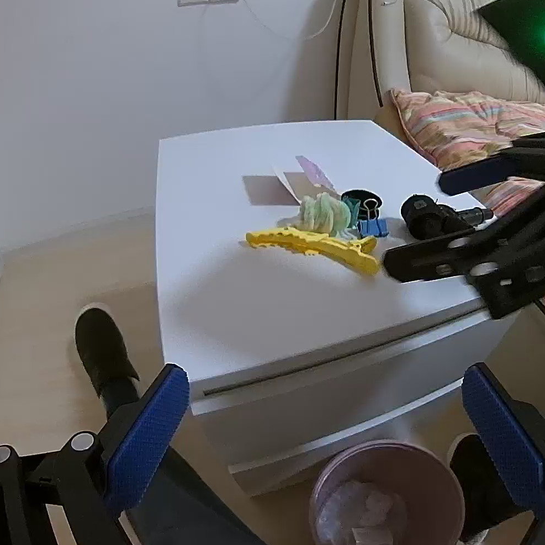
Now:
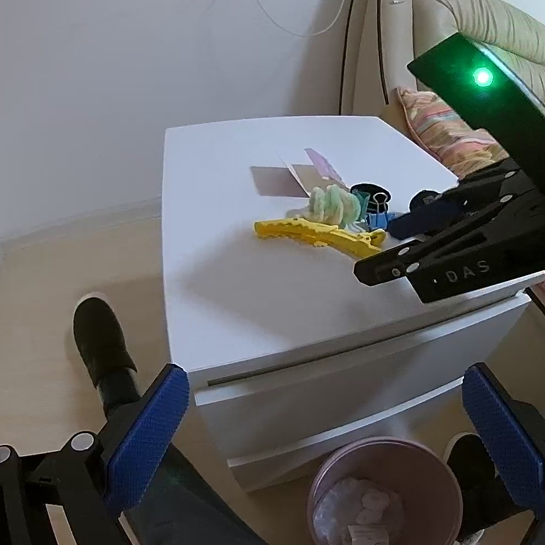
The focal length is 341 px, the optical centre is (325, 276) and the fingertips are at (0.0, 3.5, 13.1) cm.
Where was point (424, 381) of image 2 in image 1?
[423, 384]
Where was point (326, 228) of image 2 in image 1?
[316, 236]
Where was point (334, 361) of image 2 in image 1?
[327, 368]
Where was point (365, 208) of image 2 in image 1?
[355, 215]
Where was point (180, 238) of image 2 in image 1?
[174, 251]
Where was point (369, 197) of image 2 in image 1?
[360, 203]
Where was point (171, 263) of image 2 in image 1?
[166, 280]
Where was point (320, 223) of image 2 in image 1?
[311, 231]
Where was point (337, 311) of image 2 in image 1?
[326, 319]
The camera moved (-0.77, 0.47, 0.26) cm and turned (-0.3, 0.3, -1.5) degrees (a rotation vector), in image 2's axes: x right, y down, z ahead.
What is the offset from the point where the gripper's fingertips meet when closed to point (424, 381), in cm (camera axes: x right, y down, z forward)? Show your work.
In image 1: (423, 384)
Lens distortion: small
Without the rotation = (423, 384) rotated by (0.3, -0.3, 1.5) degrees = (418, 384)
Disparity in x = 418 − 424 = -6 px, too small to triangulate
Depth ≈ 35.9 cm
Right of the camera ≈ 11.1 cm
Down from the camera ≈ 11.9 cm
Offset = (right, down, depth) − fingertips = (11.1, 11.9, 35.9) − (0.0, 3.5, 13.1) = (11.1, 8.4, 22.8) cm
Between the fingers? no
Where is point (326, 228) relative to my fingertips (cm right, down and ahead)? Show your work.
In image 1: (316, 236)
Lens distortion: too large to triangulate
Depth ≈ 26.0 cm
Right of the camera = (x − centre x) × depth ÷ focal length = (326 − 325) × 26.0 ÷ 341 = 0.1 cm
Down from the camera = (y − centre y) × depth ÷ focal length = (228 − 276) × 26.0 ÷ 341 = -3.7 cm
Offset = (right, down, depth) − fingertips = (0.1, -3.7, 26.0) − (0.0, 3.5, 13.1) = (0.1, -7.2, 12.9) cm
Between the fingers? no
